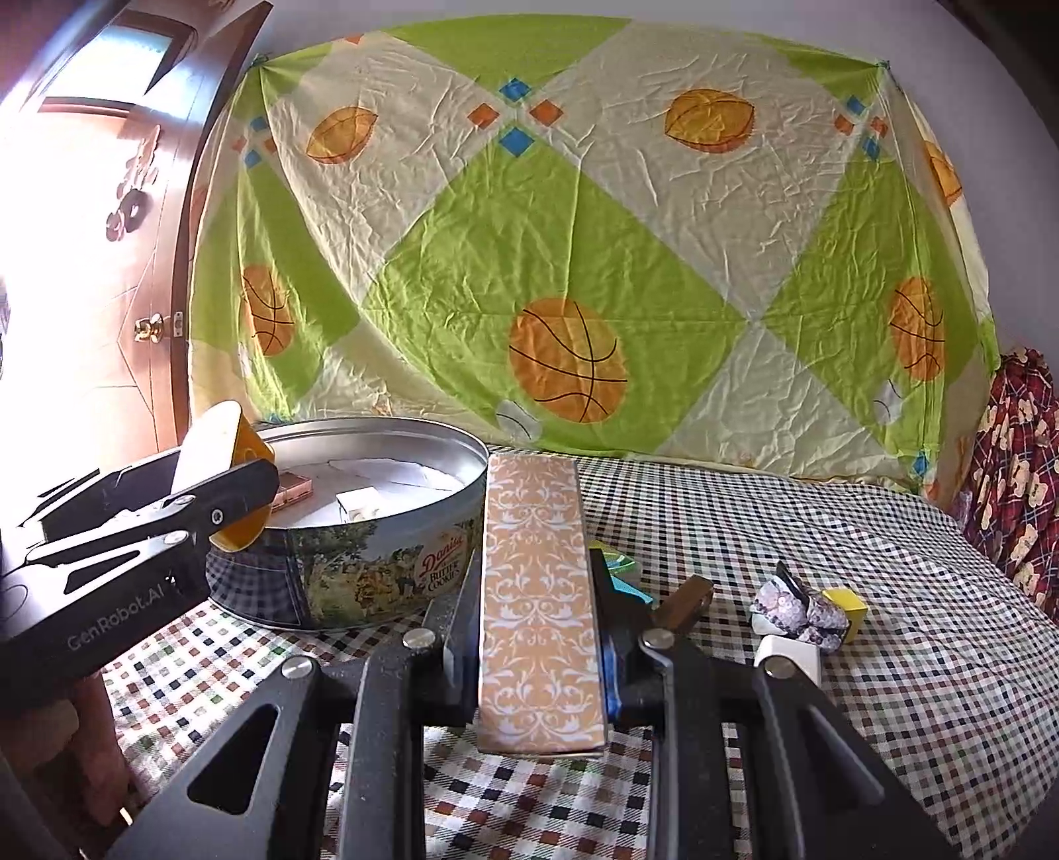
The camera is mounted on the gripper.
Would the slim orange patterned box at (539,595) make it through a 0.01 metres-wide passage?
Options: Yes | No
No
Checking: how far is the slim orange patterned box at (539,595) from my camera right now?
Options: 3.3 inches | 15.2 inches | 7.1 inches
3.3 inches
